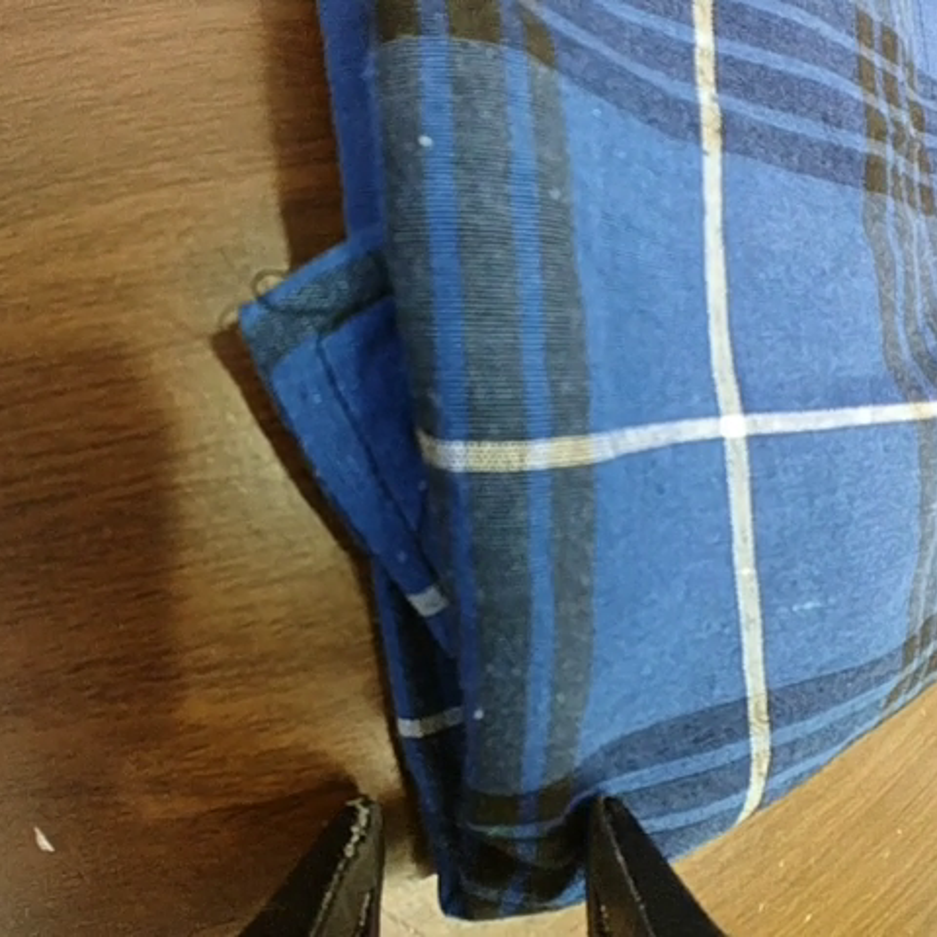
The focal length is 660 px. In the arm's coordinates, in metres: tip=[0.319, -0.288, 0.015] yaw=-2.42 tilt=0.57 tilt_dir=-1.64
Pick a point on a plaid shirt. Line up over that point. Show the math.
Plaid shirt: at (680, 371)
Where the gripper would land: (484, 828)
Offset right in the image ≈ 0.025 m
Offset up in the image ≈ 0.070 m
Image right, in the arm's axes = (cos(yaw), sin(yaw)) = (cos(-2.42), sin(-2.42)) = (-0.751, -0.661)
Image up, in the arm's axes = (-sin(yaw), cos(yaw)) = (0.661, -0.751)
Move = offset right · image right + offset up · image up = 0.025 · (-0.751, -0.661) + 0.070 · (0.661, -0.751) = (0.027, -0.069) m
Goal = tip + move = (0.319, -0.288) + (0.027, -0.069) = (0.346, -0.357) m
Length of the move = √(0.027² + (-0.069)²) = 0.074 m
Lined up before the move (within 0.02 m)? 0.074 ≥ 0.02, so no
